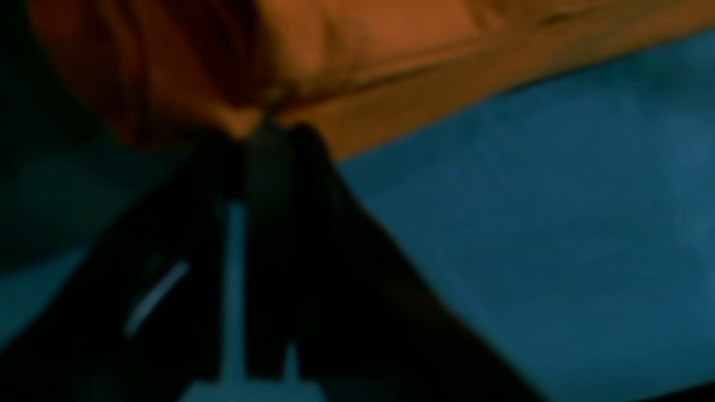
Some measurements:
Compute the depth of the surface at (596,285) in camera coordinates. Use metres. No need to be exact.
around 0.23m
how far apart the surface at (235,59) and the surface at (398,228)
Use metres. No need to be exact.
around 0.08m
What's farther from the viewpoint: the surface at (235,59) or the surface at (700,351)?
the surface at (700,351)
